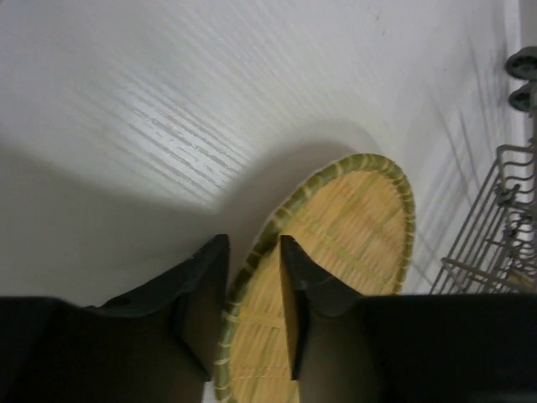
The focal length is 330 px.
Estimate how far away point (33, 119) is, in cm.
9.1
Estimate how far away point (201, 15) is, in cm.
11.4
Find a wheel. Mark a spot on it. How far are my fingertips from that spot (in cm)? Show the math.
Where the fingertips would meet: at (257, 241), depth: about 14.9 cm
Wheel: at (521, 66), depth: about 31.6 cm
Ahead = object depth - fingertip depth = 31.6 - 14.9 = 16.7 cm
Right of the fingertips: about 25.1 cm
Down from the fingertips: about -15.2 cm
Total distance = sqrt(ahead^2 + right^2 + down^2) = sqrt(16.7^2 + 25.1^2 + (-15.2)^2) = 33.8 cm
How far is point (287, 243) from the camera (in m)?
0.129
